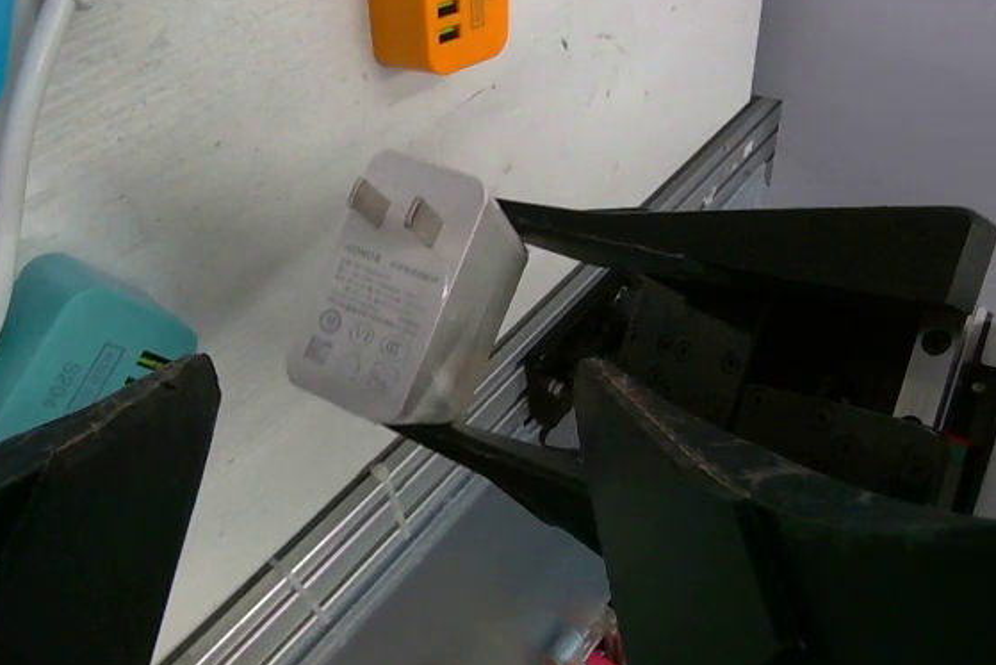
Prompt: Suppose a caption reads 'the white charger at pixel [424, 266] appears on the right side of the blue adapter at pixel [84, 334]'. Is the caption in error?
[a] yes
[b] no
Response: b

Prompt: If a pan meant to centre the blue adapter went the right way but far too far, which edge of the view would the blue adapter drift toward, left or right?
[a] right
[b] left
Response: a

